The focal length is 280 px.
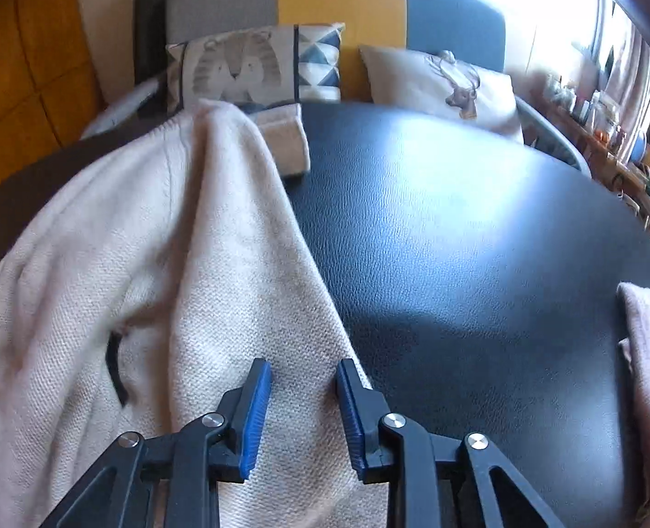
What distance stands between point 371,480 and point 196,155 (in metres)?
0.217

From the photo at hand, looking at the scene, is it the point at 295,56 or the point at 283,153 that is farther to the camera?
the point at 295,56

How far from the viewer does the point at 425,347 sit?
155 mm

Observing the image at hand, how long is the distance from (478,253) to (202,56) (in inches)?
32.65

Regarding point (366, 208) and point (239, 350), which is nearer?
point (239, 350)

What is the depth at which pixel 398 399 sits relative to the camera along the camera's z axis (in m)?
0.136

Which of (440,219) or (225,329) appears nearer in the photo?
(225,329)

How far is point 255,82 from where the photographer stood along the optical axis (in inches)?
24.66

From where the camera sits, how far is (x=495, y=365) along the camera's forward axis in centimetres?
14.9

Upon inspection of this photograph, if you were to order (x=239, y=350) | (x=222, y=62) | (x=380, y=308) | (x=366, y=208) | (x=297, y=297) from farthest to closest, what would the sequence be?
1. (x=222, y=62)
2. (x=366, y=208)
3. (x=380, y=308)
4. (x=297, y=297)
5. (x=239, y=350)

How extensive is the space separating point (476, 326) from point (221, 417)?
6.39 inches

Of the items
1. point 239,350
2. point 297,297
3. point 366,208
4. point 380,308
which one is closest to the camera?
point 239,350

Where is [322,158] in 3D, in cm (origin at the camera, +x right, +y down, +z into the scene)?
(-0.1, -10.4, 26.3)

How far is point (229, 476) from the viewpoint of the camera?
0.056 metres

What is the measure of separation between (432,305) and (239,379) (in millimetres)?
127

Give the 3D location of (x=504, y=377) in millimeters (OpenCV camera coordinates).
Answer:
(117, 69, 144)

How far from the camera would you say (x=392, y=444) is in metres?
0.067

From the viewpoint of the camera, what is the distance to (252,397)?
84 millimetres

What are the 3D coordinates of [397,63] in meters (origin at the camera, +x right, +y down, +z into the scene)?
(0.208, -0.550, 0.607)

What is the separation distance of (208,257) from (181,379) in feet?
0.204

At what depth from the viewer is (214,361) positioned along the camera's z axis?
0.346 ft

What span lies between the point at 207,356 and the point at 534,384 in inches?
7.91

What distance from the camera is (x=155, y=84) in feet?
2.017
